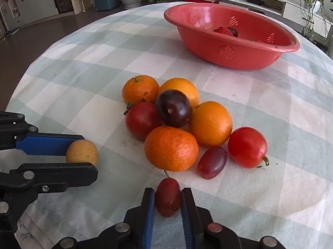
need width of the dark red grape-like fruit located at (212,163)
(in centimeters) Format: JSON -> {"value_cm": 1.9}
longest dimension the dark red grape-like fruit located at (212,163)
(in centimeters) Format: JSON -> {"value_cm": 2.8}
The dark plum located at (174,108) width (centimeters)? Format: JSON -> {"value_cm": 2.2}
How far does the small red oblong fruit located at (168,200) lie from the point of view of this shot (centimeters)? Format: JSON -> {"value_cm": 11.6}
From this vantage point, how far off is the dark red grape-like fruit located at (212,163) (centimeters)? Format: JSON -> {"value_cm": 13.1}
